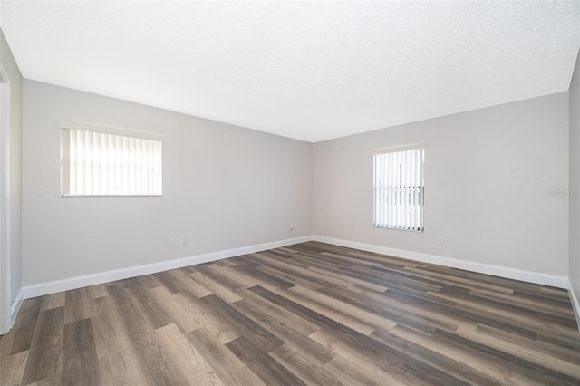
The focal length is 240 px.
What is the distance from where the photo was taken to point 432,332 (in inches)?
81.5

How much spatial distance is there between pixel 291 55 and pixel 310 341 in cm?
253

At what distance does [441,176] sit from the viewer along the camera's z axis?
3994 mm

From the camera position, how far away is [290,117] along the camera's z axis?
161 inches

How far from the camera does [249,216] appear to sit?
4863 millimetres

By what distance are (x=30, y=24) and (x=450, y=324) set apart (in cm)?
434

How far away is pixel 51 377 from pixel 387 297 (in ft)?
9.71

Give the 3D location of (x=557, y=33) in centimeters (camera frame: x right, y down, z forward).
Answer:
(215, -128, 191)

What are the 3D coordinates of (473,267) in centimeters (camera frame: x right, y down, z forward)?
(283, 115, 367)

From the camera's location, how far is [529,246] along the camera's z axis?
10.6 ft

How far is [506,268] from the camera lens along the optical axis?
3408mm

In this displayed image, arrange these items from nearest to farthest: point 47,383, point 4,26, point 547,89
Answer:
1. point 47,383
2. point 4,26
3. point 547,89

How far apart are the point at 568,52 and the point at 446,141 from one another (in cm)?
184

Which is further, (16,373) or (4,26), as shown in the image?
(4,26)

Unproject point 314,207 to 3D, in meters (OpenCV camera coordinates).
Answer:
(0.64, 0.38, 6.11)

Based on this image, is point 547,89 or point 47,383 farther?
point 547,89

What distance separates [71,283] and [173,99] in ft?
8.88

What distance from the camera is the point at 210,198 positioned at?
168 inches

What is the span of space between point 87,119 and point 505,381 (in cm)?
485

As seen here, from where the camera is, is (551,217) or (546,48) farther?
(551,217)

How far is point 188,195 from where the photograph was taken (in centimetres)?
400

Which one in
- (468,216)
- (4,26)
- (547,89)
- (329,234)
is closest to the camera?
(4,26)

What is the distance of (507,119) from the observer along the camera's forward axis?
343 cm
